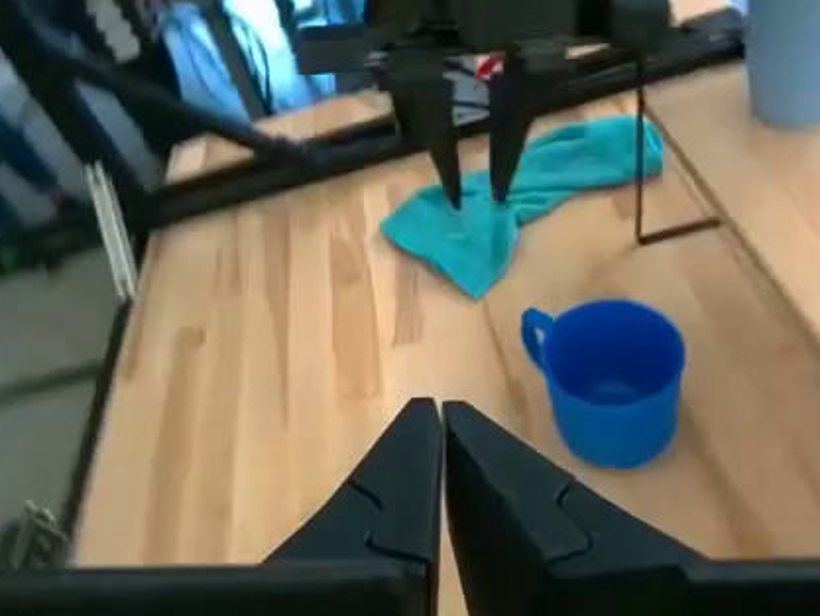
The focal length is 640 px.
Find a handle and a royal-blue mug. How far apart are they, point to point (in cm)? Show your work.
Handle: at (537, 321), depth ≈ 45.0 cm
Royal-blue mug: at (606, 349), depth ≈ 45.2 cm
Gap across the image ≈ 5.3 cm
Depth gap = 45.2 - 45.0 = 0.2 cm
Distance = √(gap across the image² + depth gap²) = √(5.3² + 0.2²) = 5.3 cm
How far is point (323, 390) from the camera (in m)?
0.560
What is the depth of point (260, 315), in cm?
64.6
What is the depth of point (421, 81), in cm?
30.7
